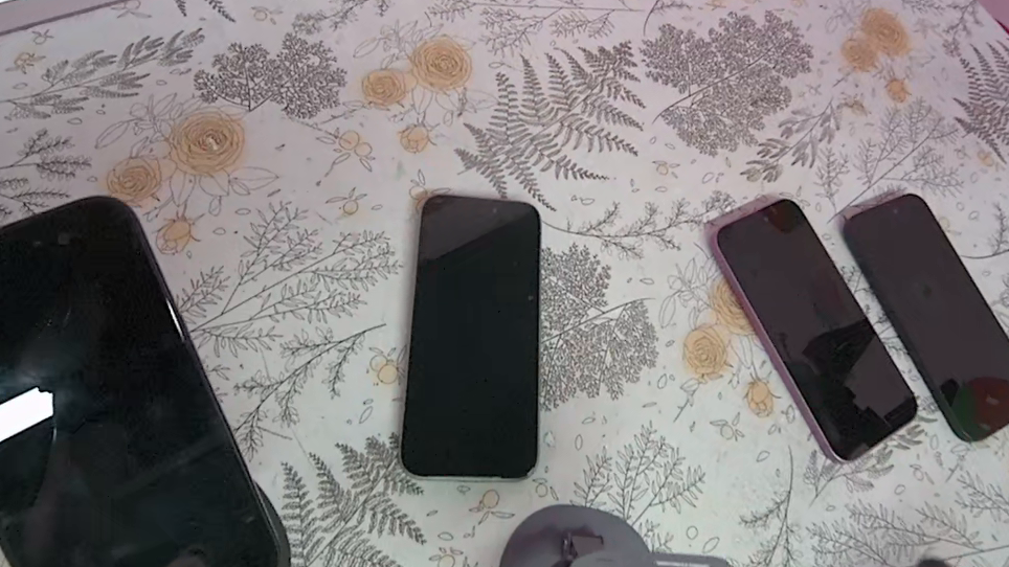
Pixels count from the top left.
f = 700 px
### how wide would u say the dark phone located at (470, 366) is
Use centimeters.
~6.6cm

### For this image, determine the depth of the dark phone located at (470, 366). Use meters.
~0.363m

